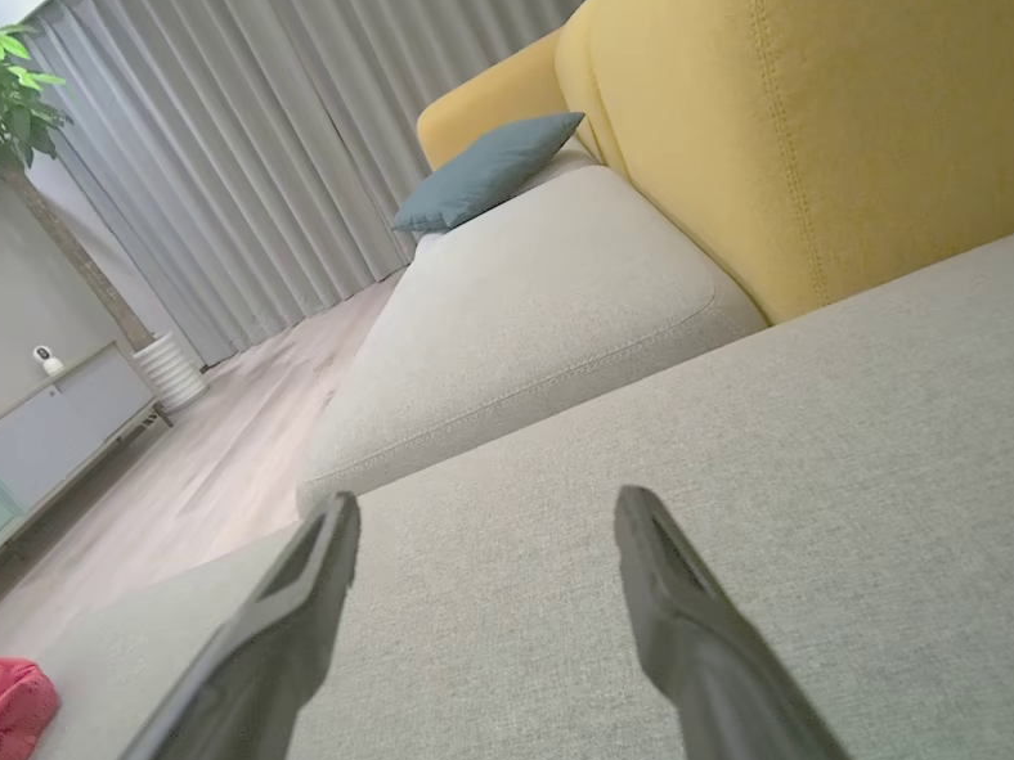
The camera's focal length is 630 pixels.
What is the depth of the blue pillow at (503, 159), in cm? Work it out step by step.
Real span ≈ 51.7 cm
Edge pixels: (409, 231), (565, 113)
Apparent span = sqrt((565 - 409)^2 + (231 - 113)^2) = 196 px
Distance from the camera = focal length * real span / apparent span = 630 * 51.7 / 196 = 166.2 cm
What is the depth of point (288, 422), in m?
2.233
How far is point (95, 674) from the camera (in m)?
0.482
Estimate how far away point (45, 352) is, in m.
2.977
